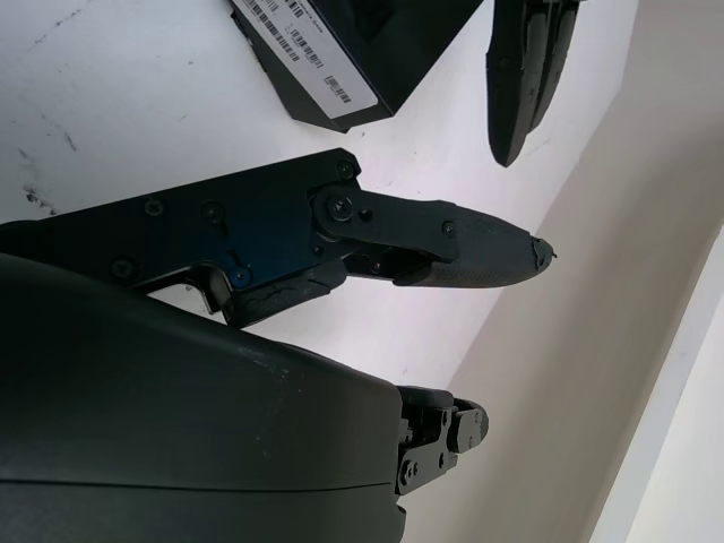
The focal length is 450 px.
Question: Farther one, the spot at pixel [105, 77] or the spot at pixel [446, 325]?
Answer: The spot at pixel [446, 325].

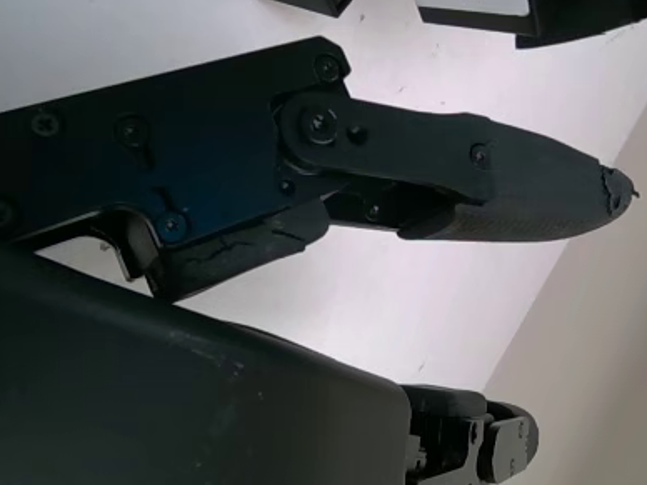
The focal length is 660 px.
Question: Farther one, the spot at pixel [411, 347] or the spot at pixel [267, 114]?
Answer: The spot at pixel [411, 347].

